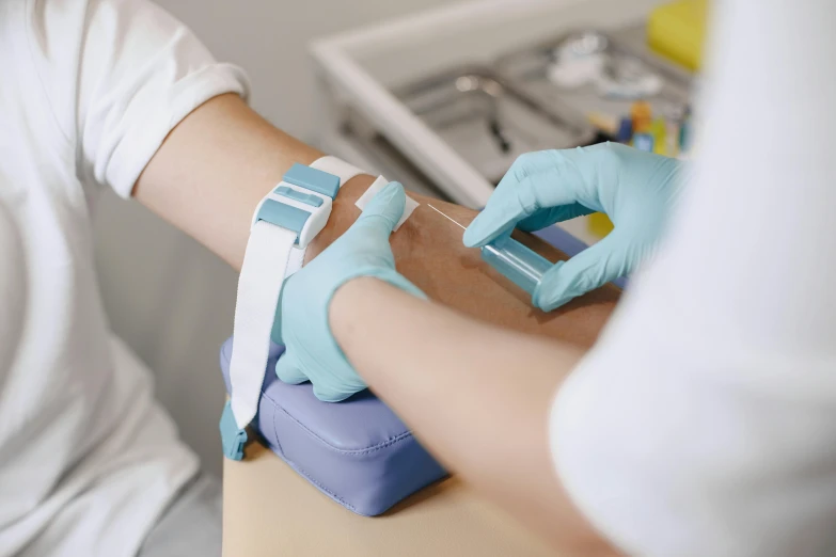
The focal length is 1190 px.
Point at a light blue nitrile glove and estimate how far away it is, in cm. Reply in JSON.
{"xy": [578, 196], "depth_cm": 76.7}
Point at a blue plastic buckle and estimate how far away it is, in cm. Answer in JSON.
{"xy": [232, 434], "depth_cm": 81.6}
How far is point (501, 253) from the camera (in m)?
0.79
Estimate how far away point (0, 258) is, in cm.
82.6
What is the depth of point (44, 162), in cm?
84.1
